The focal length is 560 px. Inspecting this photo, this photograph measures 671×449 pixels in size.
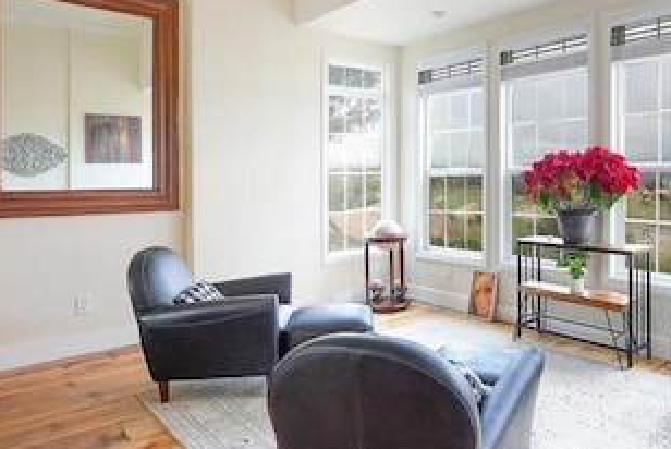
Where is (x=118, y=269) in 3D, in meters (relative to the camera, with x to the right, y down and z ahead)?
(-1.48, 0.29, 4.61)

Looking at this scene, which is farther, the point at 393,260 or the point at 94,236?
the point at 393,260

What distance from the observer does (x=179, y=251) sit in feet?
15.7

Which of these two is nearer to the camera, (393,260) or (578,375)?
(578,375)

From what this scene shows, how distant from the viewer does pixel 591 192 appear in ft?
11.4

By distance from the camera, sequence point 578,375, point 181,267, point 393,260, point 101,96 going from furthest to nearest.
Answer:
point 393,260, point 101,96, point 181,267, point 578,375

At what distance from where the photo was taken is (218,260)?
4.77 m

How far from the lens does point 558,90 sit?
409cm

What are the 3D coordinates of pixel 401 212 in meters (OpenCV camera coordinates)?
(0.71, -0.13, 5.68)

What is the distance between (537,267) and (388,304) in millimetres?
1483

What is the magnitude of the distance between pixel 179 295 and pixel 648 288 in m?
2.85

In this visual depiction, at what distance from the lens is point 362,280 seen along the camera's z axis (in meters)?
5.54

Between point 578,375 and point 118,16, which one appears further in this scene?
point 118,16

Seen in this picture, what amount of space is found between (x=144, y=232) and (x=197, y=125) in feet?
2.88

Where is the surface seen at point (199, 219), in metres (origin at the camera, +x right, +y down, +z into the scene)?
(-0.97, -0.07, 4.68)

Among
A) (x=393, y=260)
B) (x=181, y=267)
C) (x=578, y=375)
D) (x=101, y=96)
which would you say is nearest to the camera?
(x=578, y=375)

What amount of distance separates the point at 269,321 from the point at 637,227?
2.51 metres

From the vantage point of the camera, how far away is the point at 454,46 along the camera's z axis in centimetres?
489

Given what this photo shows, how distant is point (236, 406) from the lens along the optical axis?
3.30 metres

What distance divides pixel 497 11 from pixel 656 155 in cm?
176

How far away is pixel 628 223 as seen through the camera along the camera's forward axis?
366cm

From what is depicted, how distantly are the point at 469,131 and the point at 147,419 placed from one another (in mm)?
3277

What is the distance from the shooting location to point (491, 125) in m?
4.58
